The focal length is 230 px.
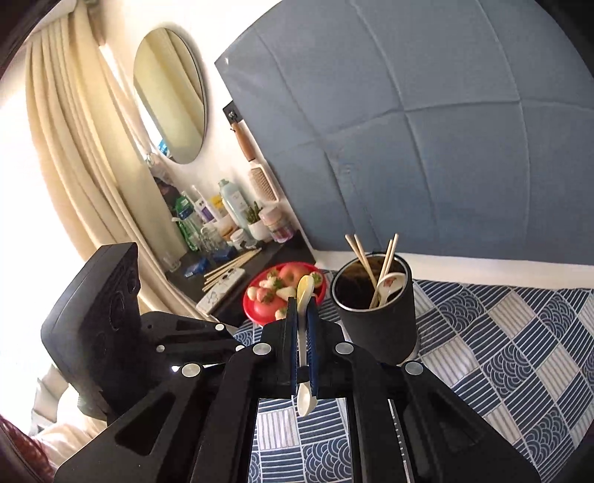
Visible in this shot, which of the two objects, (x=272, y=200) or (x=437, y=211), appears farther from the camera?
(x=272, y=200)

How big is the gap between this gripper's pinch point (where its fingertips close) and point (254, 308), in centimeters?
34.4

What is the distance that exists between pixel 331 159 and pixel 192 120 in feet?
1.61

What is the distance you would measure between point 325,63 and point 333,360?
43.7 cm

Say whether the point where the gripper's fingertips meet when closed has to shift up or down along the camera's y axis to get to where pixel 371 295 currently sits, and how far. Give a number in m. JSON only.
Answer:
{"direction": "down", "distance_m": 0.035}

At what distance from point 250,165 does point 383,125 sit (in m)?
0.38

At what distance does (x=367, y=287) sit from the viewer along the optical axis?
31.5 cm

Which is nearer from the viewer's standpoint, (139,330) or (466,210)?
(139,330)

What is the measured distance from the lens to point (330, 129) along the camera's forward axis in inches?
15.83

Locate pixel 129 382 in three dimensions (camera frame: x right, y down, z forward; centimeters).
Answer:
(-9.9, 8.0, 8.9)

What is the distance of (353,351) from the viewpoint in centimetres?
7.8

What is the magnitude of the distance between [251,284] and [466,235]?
0.48 metres

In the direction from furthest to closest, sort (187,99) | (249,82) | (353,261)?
1. (187,99)
2. (249,82)
3. (353,261)

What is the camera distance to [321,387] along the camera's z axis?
0.215 feet

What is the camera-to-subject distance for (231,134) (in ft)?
1.88

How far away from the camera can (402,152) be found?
1.126ft

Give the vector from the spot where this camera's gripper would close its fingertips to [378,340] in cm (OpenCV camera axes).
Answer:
(10.3, 8.3, 13.2)

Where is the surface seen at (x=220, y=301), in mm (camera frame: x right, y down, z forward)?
(-191, 136, 543)

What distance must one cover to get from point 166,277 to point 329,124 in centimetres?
91.2

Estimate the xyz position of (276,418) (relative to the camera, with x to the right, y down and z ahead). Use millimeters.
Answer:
(-33, 288, 304)

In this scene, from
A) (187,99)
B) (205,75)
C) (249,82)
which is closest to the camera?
(249,82)

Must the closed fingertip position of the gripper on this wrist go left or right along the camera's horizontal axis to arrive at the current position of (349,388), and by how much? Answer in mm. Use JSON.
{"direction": "right", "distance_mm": 17}

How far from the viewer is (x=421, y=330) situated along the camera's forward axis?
33.2 centimetres

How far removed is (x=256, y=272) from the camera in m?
0.59

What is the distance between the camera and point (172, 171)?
941 millimetres

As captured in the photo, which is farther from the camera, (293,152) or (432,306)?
(293,152)

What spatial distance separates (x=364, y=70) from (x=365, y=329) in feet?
1.28
